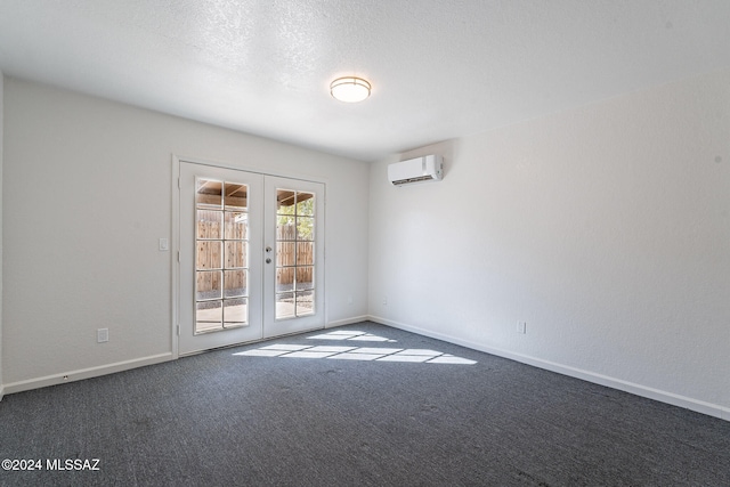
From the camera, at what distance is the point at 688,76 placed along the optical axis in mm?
2604

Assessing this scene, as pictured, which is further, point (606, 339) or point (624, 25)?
point (606, 339)

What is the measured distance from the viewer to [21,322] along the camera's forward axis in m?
2.80

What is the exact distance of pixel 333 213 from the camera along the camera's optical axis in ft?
16.5

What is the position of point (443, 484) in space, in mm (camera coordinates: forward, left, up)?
(1800, -410, -1264)

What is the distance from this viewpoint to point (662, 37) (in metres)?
2.13

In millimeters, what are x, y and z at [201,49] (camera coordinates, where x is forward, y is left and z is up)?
(2352, 1123, 1330)

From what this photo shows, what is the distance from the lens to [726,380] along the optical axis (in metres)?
2.48

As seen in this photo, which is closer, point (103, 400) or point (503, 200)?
point (103, 400)

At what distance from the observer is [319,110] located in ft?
11.1

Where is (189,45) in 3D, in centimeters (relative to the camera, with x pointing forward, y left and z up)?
(230, 118, 133)

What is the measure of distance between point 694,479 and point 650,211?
1.90m

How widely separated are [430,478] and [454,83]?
278 centimetres

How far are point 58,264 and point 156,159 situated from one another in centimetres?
127

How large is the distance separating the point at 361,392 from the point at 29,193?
10.5 feet

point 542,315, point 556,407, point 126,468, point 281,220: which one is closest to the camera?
point 126,468

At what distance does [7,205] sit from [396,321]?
14.1 feet

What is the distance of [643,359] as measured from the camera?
9.32 feet

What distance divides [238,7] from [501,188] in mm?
3006

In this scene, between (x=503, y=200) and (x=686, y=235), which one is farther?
(x=503, y=200)

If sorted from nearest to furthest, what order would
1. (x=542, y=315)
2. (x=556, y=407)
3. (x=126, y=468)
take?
1. (x=126, y=468)
2. (x=556, y=407)
3. (x=542, y=315)

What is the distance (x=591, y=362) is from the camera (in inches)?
124

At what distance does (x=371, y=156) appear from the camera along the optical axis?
512cm
